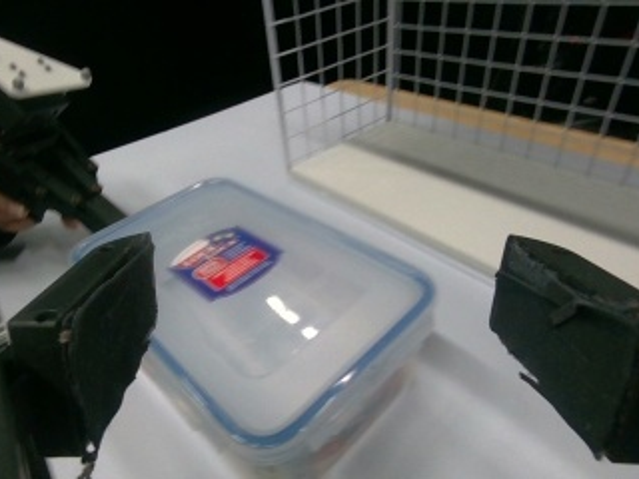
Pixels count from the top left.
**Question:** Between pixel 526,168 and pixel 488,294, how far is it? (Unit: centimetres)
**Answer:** 16.0 cm

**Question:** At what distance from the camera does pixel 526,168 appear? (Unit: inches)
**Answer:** 15.9 in

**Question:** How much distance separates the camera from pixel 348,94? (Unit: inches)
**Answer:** 25.5 in

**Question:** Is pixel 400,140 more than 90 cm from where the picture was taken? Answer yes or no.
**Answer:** No

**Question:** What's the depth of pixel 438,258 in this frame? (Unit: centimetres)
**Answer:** 33.4 cm

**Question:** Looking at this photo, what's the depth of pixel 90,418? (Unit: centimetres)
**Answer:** 6.5 cm

